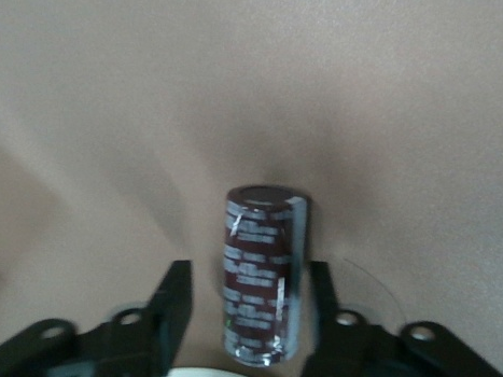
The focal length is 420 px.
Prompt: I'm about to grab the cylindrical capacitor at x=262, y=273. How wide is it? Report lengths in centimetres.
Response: roughly 2.8cm

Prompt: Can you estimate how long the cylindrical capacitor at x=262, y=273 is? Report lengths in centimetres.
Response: roughly 6.6cm

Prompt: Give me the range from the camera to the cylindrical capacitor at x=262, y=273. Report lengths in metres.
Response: roughly 0.146m

